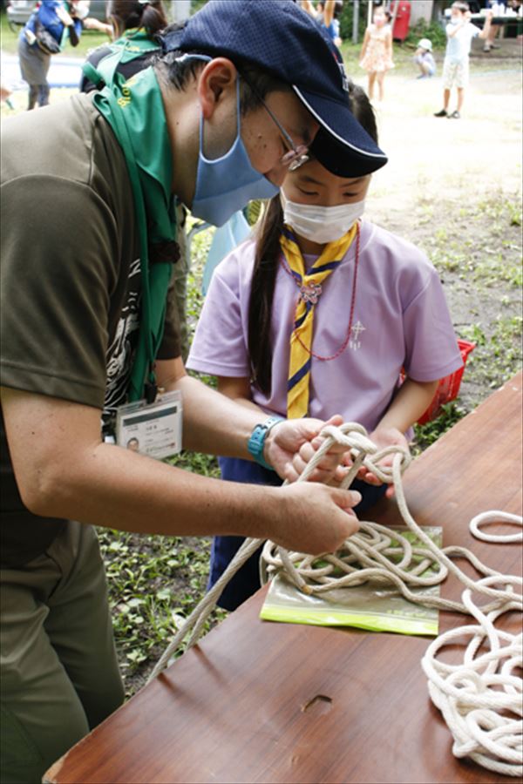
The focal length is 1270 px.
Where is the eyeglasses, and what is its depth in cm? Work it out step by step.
Position in the image: (293, 150)
Edges: (242, 74), (301, 165)
Size in the image = √((301 - 242)² + (165 - 74)²) = 108 px
Physical size ≈ 11.8 cm
Depth = focal length · physical size / size in the image = 1270 · 11.8 / 108 = 138.8 cm
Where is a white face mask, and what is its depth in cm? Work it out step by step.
Position in the image: (322, 219)
Edges: (283, 219), (360, 217)
Size in the image = √((360 - 283)² + (219 - 217)²) = 77 px
Physical size ≈ 10.2 cm
Depth = focal length · physical size / size in the image = 1270 · 10.2 / 77 = 168.2 cm
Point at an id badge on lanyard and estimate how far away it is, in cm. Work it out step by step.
Position in the image: (151, 426)
Edges: (116, 437), (181, 415)
Size in the image = √((181 - 116)² + (437 - 415)²) = 69 px
Physical size ≈ 8.0 cm
Depth = focal length · physical size / size in the image = 1270 · 8.0 / 69 = 147.2 cm
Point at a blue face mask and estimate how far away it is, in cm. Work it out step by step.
Position in the image: (227, 181)
Edges: (217, 225), (238, 77)
Size in the image = √((238 - 217)² + (225 - 77)²) = 149 px
Physical size ≈ 16.2 cm
Depth = focal length · physical size / size in the image = 1270 · 16.2 / 149 = 138.1 cm
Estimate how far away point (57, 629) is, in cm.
153.9
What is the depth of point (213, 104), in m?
1.306
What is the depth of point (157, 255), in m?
1.368
